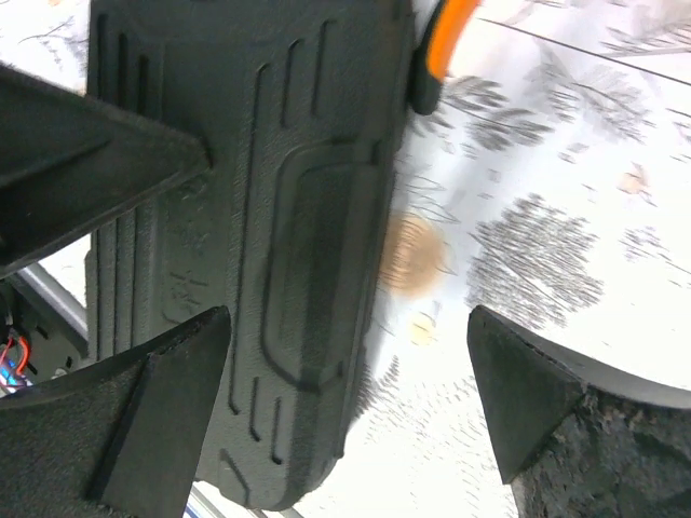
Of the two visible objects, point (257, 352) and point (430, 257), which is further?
point (430, 257)

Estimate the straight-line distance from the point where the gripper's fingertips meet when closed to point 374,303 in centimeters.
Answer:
7.3

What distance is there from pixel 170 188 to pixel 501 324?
127 mm

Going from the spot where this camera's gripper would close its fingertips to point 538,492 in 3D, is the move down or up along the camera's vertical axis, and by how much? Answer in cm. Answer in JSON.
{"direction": "down", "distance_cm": 3.3}

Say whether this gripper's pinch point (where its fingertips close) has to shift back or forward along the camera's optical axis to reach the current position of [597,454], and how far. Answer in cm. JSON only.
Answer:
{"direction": "back", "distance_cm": 7.9}

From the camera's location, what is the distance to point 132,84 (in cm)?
17.7

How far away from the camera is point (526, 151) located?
18.2cm

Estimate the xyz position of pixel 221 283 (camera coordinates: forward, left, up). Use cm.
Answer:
(17.3, 5.2, -0.8)

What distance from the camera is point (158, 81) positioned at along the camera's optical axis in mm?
171

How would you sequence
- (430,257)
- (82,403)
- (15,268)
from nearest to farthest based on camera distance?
(82,403), (15,268), (430,257)

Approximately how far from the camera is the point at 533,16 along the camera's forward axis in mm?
172

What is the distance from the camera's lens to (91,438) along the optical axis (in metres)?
0.071

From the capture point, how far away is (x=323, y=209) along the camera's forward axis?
0.156 m

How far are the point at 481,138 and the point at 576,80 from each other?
0.042 meters

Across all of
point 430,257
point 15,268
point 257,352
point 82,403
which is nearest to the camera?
point 82,403

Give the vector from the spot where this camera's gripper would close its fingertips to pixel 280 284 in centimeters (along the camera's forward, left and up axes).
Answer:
(1.7, 2.6, 1.1)

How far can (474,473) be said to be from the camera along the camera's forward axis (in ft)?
0.709

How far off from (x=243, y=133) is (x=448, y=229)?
4.02 inches

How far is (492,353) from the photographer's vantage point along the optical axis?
12.2cm

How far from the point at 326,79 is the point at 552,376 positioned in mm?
115

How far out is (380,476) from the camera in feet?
0.784

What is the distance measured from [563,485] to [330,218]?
0.108 meters

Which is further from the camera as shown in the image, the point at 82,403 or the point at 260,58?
the point at 260,58

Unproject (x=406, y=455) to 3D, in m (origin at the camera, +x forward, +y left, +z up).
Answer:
(0.230, -0.031, -0.105)

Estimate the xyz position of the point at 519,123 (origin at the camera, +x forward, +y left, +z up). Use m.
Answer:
(0.181, -0.074, 0.061)

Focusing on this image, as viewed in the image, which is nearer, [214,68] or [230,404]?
[214,68]
